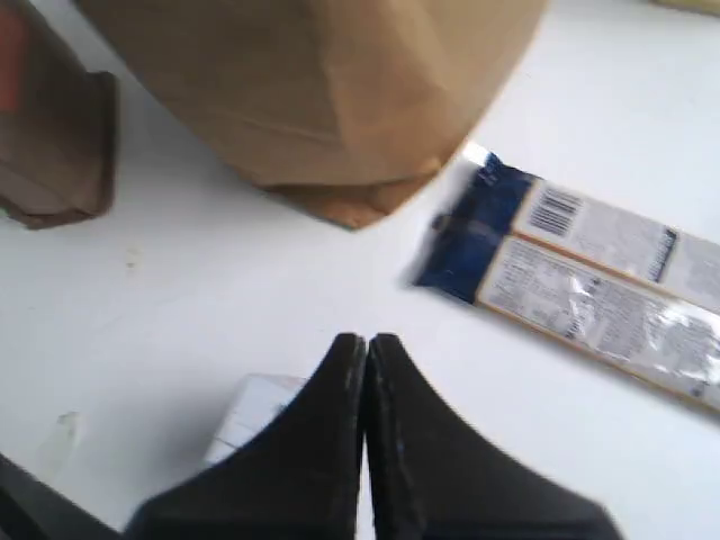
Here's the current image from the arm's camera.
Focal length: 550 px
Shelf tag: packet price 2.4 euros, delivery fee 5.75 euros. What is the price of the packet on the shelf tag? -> 2.4 euros
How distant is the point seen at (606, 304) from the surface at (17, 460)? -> 37.6 centimeters
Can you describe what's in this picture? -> A black gripper reaches over a pale tabletop with a paper bag, a labelled packet, a small whitish object and part of a brown item at the left edge.
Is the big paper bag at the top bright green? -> No, the big paper bag at the top is brown.
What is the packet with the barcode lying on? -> It is lying on a white surface.
